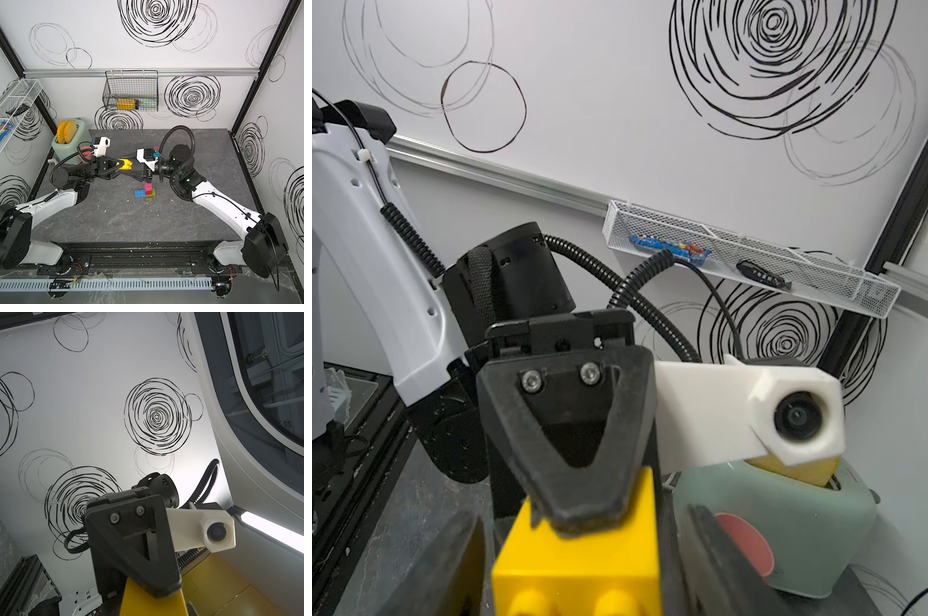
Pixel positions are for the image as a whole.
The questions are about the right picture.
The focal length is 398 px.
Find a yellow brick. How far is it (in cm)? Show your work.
Pixel: (577, 565)
Endpoints: (491, 574), (659, 562)
Span in the image = sqrt((659 - 491)^2 + (574 - 562)^2) = 168 px
True span: about 3.1 cm
Depth = focal length * true span / span in the image = 398 * 3.1 / 168 = 7.3 cm
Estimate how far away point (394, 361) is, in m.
0.268
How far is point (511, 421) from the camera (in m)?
0.120
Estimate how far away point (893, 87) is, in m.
0.598
